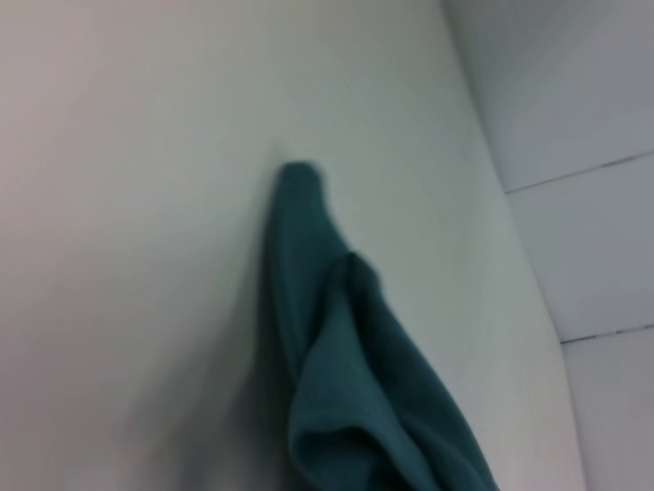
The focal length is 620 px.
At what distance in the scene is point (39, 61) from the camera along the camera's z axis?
0.167 meters

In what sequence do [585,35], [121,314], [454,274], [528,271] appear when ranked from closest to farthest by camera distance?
[121,314]
[454,274]
[585,35]
[528,271]

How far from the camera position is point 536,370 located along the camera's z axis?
848mm

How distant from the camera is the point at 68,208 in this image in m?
0.163

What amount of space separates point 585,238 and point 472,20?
422 mm

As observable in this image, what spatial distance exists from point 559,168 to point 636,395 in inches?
17.00

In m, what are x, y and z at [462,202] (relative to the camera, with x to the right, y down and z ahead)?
(0.150, -0.050, 0.657)

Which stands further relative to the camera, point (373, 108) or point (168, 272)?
point (373, 108)

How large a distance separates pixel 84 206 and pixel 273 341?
0.098 metres

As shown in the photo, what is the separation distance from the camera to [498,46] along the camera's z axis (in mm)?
853

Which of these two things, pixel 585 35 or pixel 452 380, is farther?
pixel 585 35

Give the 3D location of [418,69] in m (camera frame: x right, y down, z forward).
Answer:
(0.095, -0.174, 0.603)

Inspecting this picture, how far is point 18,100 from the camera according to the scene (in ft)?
0.517

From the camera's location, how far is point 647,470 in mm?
982

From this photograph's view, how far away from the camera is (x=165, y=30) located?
0.223 metres

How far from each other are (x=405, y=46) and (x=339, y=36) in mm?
185

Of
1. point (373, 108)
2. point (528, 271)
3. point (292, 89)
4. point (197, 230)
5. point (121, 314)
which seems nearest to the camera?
point (121, 314)

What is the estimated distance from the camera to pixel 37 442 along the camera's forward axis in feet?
0.455

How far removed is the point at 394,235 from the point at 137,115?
24.6cm

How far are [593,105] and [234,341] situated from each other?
82.0 centimetres

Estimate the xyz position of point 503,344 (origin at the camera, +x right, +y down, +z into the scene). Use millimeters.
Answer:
(199, 103, 679)

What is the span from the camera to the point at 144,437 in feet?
0.549

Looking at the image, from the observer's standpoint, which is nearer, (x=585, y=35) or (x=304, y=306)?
(x=304, y=306)
